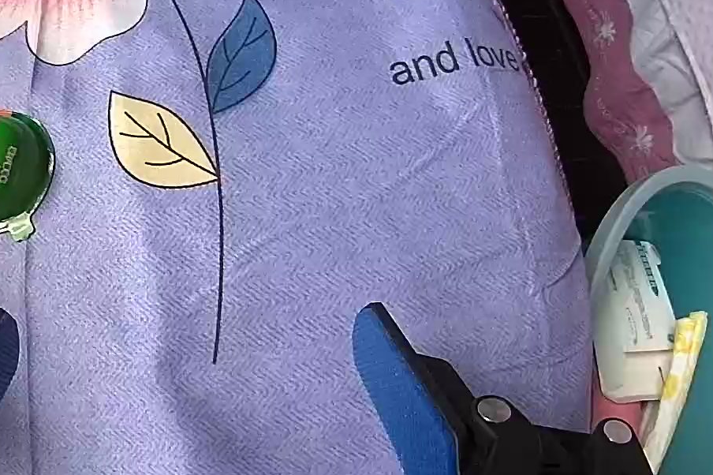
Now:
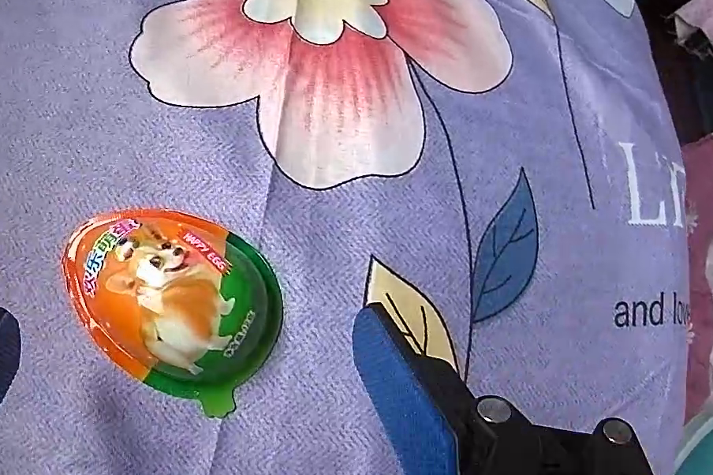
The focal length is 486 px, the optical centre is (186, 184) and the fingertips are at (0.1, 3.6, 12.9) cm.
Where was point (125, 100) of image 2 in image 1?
out of view
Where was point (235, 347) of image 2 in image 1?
[6, 174]
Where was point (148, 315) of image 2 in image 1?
out of view
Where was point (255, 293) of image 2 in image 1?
[20, 137]
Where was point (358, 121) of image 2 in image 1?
[92, 8]
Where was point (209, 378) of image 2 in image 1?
[8, 209]
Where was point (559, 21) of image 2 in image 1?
out of view
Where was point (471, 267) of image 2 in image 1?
[203, 74]
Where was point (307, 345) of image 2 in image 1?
[75, 168]
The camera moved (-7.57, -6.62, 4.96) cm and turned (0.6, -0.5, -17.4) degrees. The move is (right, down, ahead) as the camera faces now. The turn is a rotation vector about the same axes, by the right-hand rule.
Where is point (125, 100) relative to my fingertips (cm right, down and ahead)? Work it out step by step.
In image 1: out of view, so can't triangulate
Estimated depth ≈ 17.6 cm
Right of the camera = (x - centre x) · depth / focal length = (125 - 186) · 17.6 / 486 = -2.2 cm
Down from the camera = (y - centre y) · depth / focal length = (100 - 184) · 17.6 / 486 = -3.0 cm
From the fingertips = (right, down, depth) - fingertips = (-2.2, -3.0, 17.6) - (0.1, 3.6, 12.9) = (-2.3, -6.6, 4.7) cm
If I closed now, would that point be between the fingertips? no
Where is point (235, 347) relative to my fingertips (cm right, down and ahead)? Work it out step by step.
In image 1: (6, 174)
Lens distortion: small
Corrected for the turn = (6, 174) rotated by (-0.6, 0.5, 17.4) degrees = (21, 127)
Parallax in y = 127 - 347 = -220 px
Pixels from centre = 127 - 184 = -57 px
Depth = (focal length · move down - pixels from centre · move ahead) / parallax = (486 · (-6.62) - (-57) · 4.96) / (-220) = (-3217.32 - (-282.72)) / (-220) = -2934.6 / (-220) = 13.3 cm
Right of the camera ≈ 1.4 cm
Down from the camera ≈ 4.7 cm
From the fingertips = (right, down, depth) - fingertips = (1.4, 4.7, 13.3) - (0.1, 3.6, 12.9) = (1.3, 1.1, 0.4) cm
If I closed now, would that point be between the fingertips? maybe
